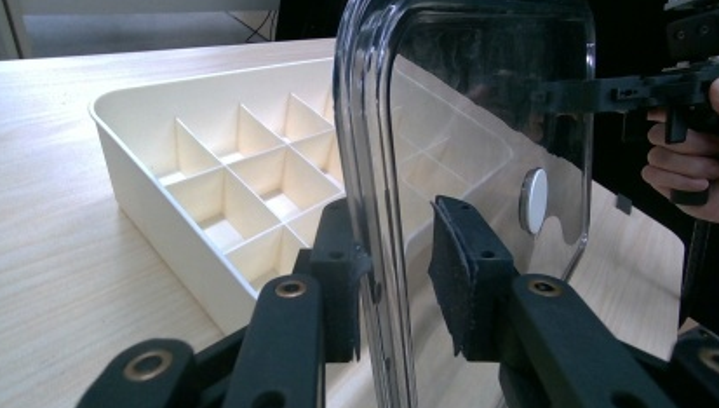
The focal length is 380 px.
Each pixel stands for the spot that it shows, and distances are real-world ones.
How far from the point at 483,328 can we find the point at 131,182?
8.73 inches

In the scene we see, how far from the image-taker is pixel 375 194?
82 millimetres

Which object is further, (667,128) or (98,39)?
(98,39)

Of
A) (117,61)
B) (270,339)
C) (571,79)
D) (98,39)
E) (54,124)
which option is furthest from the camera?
(98,39)

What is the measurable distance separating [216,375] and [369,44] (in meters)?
0.07

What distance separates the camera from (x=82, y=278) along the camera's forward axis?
0.23 meters

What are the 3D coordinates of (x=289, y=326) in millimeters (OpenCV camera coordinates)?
(-11, 20, 60)

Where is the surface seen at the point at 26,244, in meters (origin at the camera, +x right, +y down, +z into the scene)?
(-0.205, 0.025, 0.231)

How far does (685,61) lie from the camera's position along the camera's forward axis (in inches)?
11.93

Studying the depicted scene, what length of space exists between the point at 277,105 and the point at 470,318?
0.32m

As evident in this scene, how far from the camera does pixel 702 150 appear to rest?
11.45 inches

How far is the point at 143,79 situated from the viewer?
391 millimetres

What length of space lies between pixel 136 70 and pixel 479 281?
17.49 inches

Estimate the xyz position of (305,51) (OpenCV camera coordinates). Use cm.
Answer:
(-8.1, -22.9, 56.6)

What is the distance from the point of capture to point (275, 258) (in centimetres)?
25.1

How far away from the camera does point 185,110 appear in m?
0.28

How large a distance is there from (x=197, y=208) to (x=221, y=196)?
0.02 metres

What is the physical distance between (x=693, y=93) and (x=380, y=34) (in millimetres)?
289

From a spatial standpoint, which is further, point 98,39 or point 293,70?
point 98,39

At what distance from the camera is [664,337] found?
1.145 feet

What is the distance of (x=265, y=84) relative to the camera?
1.086 feet

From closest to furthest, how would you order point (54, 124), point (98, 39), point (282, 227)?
point (282, 227), point (54, 124), point (98, 39)

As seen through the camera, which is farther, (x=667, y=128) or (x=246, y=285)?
(x=667, y=128)
